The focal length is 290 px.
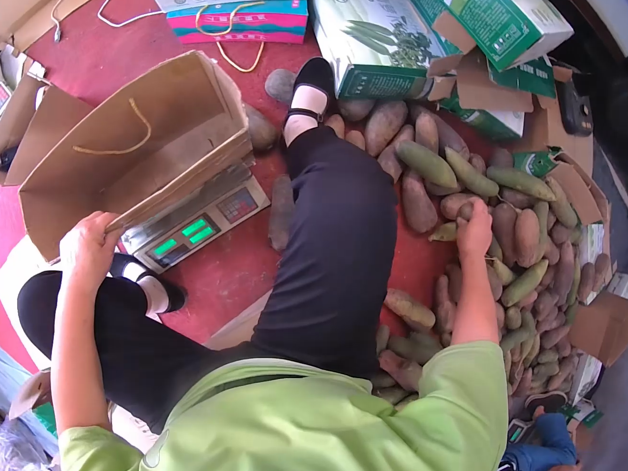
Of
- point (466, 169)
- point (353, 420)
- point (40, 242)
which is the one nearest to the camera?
point (353, 420)

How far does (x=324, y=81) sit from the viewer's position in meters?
0.592

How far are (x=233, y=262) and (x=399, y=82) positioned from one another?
22.47 inches

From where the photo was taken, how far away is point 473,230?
0.483m

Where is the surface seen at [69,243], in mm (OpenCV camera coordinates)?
(-298, 8, 268)

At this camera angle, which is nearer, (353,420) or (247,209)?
(353,420)

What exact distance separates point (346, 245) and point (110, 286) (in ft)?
1.490

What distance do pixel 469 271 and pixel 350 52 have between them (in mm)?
449

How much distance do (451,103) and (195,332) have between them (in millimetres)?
918

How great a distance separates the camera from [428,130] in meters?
0.622

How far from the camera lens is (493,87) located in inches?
23.16

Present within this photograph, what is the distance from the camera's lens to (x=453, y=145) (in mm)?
666

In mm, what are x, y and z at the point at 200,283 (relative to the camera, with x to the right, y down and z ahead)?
(-281, 121, 688)

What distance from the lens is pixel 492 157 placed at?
0.746 meters

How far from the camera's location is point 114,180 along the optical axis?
0.524 metres

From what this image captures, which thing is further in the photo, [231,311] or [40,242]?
[231,311]

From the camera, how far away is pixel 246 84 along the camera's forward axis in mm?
658

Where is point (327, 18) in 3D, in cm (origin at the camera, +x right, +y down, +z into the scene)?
(5.7, -47.9, 52.1)

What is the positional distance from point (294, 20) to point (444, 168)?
1.581ft

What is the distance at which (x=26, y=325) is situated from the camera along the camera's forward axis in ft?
0.765

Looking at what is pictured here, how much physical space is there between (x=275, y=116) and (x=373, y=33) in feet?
1.030

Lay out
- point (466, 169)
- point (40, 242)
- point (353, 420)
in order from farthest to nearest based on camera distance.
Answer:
point (466, 169)
point (40, 242)
point (353, 420)
